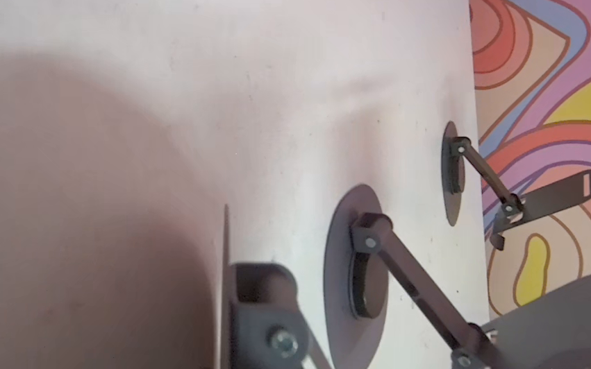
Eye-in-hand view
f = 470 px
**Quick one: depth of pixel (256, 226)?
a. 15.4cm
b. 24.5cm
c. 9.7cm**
a

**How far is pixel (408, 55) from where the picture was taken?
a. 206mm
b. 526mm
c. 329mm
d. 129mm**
c

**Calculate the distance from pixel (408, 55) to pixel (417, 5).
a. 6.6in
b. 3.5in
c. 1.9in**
c

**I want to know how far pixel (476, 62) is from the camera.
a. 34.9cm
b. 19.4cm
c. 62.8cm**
c

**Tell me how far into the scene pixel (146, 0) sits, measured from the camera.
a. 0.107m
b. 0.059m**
a

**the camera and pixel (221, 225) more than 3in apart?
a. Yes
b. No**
a

